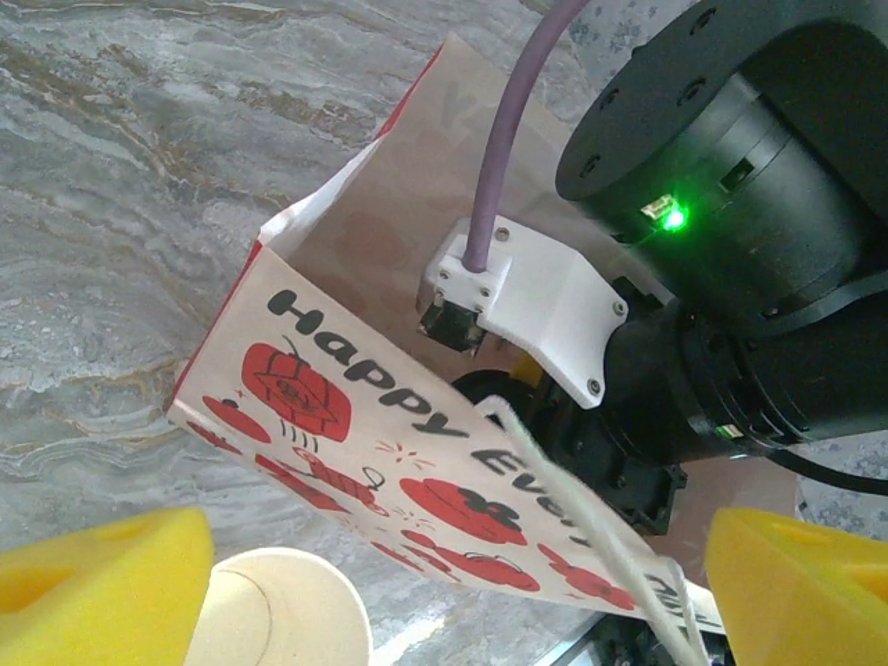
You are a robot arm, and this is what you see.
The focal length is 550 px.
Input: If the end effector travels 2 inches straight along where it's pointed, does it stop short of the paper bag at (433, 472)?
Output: yep
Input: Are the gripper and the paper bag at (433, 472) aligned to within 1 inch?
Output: nope
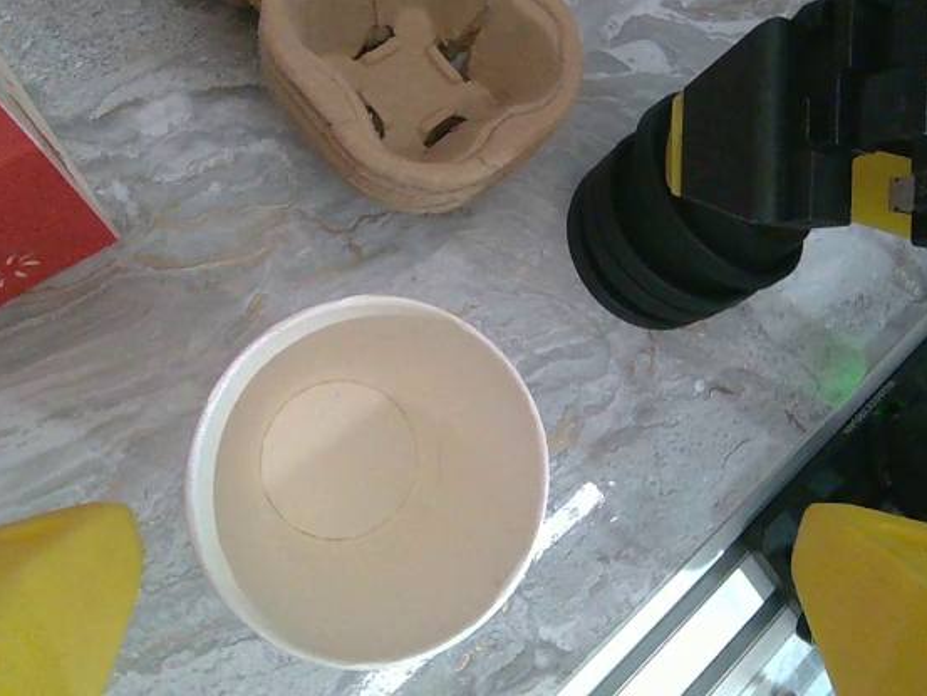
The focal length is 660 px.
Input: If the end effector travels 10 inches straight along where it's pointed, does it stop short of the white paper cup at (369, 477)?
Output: nope
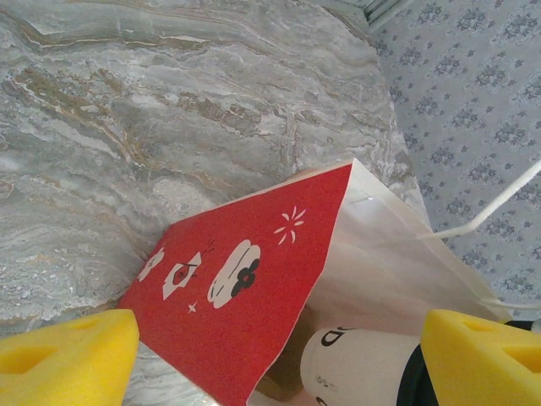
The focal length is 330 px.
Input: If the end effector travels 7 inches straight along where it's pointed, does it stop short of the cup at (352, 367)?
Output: nope
